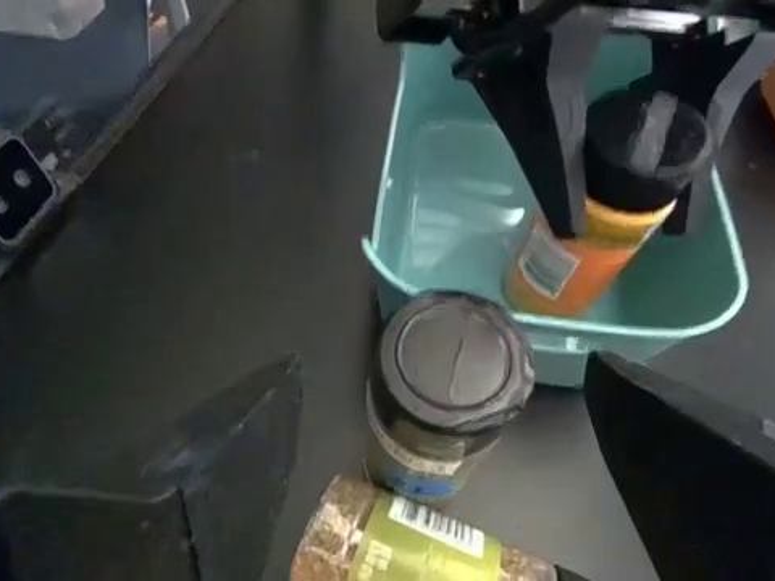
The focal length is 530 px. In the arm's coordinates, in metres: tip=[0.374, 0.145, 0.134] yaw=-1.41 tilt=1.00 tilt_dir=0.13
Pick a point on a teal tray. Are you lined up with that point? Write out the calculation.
Teal tray: pixel (435, 179)
Spot straight below the gripper: (426, 442)
Offset right in the picture ~ 0.019 m
Offset up in the picture ~ 0.194 m
Picture right, in the arm's axes = (cos(yaw), sin(yaw)) = (cos(-1.41), sin(-1.41)) = (0.160, -0.987)
Picture up, in the arm's axes = (-sin(yaw), cos(yaw)) = (0.987, 0.160)
Move = offset right * picture right + offset up * picture up = 0.019 * (0.160, -0.987) + 0.194 * (0.987, 0.160) = (0.195, 0.012) m
Goal = tip + move = (0.374, 0.145) + (0.195, 0.012) = (0.569, 0.157) m
Distance to move = sqrt(0.195**2 + 0.012**2) = 0.195 m
Lined up (within 0.02 m)? 0.195 >= 0.02, so no
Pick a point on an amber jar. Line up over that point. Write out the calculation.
Amber jar: pixel (394, 541)
Spot straight below the gripper: (426, 442)
Offset right in the picture ~ -0.006 m
Offset up in the picture ~ -0.013 m
Picture right, in the arm's axes = (cos(yaw), sin(yaw)) = (cos(-1.41), sin(-1.41)) = (0.160, -0.987)
Picture up, in the arm's axes = (-sin(yaw), cos(yaw)) = (0.987, 0.160)
Move = offset right * picture right + offset up * picture up = -0.006 * (0.160, -0.987) + (-0.013) * (0.987, 0.160) = (-0.014, 0.004) m
Goal = tip + move = (0.374, 0.145) + (-0.014, 0.004) = (0.360, 0.149) m
Distance to move = sqrt((-0.014)**2 + 0.004**2) = 0.015 m
Lined up before the move (within 0.02 m)? 0.015 < 0.02, so yes
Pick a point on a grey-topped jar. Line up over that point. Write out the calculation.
Grey-topped jar: pixel (451, 380)
Spot straight below the gripper: (426, 442)
Offset right in the picture ~ 0.005 m
Offset up in the picture ~ 0.014 m
Picture right, in the arm's axes = (cos(yaw), sin(yaw)) = (cos(-1.41), sin(-1.41)) = (0.160, -0.987)
Picture up, in the arm's axes = (-sin(yaw), cos(yaw)) = (0.987, 0.160)
Move = offset right * picture right + offset up * picture up = 0.005 * (0.160, -0.987) + 0.014 * (0.987, 0.160) = (0.015, -0.003) m
Goal = tip + move = (0.374, 0.145) + (0.015, -0.003) = (0.389, 0.142) m
Distance to move = sqrt(0.015**2 + (-0.003)**2) = 0.015 m
Lined up before the move (within 0.02 m)? 0.015 < 0.02, so yes
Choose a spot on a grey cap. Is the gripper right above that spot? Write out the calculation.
Grey cap: pixel (633, 158)
Spot straight below the gripper: (426, 442)
Offset right in the picture ~ 0.072 m
Offset up in the picture ~ 0.095 m
Picture right, in the arm's axes = (cos(yaw), sin(yaw)) = (cos(-1.41), sin(-1.41)) = (0.160, -0.987)
Picture up, in the arm's axes = (-sin(yaw), cos(yaw)) = (0.987, 0.160)
Move = offset right * picture right + offset up * picture up = 0.072 * (0.160, -0.987) + 0.095 * (0.987, 0.160) = (0.105, -0.056) m
Goal = tip + move = (0.374, 0.145) + (0.105, -0.056) = (0.479, 0.089) m
Distance to move = sqrt(0.105**2 + (-0.056)**2) = 0.119 m
Lined up (within 0.02 m)? 0.119 >= 0.02, so no
